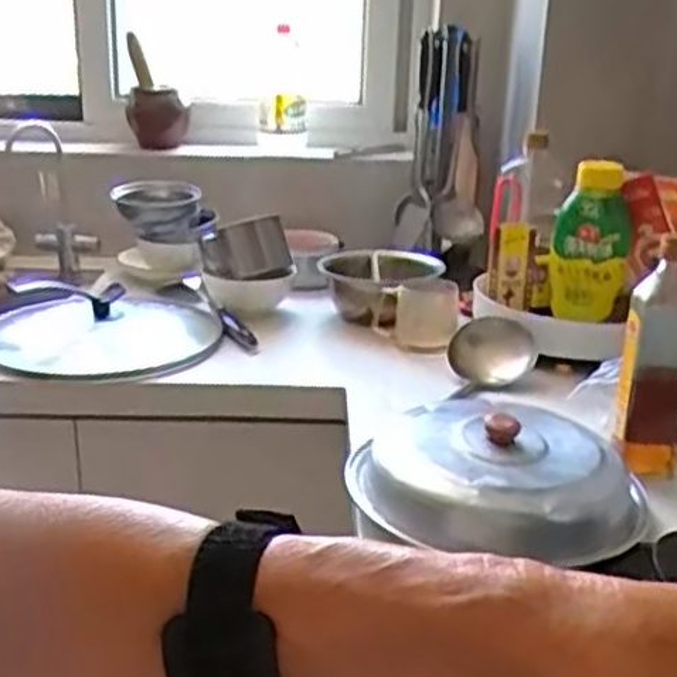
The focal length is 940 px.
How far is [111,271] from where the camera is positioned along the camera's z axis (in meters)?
1.697

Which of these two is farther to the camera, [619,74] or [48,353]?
[619,74]

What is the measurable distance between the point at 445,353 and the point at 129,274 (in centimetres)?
57.2

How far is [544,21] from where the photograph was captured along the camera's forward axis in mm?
1448

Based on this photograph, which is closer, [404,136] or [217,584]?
[217,584]

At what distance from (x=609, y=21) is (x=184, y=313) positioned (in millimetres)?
814

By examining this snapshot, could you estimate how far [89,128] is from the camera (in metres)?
1.796

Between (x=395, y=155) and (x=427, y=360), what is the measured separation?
697 mm

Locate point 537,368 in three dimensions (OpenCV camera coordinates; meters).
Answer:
(0.256, 0.039, 1.213)

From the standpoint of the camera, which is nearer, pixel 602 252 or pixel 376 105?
pixel 602 252

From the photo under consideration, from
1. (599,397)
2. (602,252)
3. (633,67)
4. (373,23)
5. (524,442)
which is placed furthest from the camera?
(373,23)

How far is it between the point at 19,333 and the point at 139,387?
24.3 cm

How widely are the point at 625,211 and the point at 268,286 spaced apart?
0.542 meters

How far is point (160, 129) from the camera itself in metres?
1.749

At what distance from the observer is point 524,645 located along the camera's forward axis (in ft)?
0.808

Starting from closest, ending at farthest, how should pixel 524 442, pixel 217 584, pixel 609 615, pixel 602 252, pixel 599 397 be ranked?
pixel 609 615, pixel 217 584, pixel 524 442, pixel 599 397, pixel 602 252

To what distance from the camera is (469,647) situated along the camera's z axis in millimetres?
252

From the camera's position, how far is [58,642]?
0.276 meters

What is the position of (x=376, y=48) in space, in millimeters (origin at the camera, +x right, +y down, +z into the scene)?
(69, -531, 1749)

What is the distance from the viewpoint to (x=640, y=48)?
1575 mm

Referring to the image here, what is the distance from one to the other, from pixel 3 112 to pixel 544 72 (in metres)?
1.051

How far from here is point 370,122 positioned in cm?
179.9

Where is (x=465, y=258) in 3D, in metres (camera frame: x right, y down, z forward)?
(0.239, -0.151, 1.786)
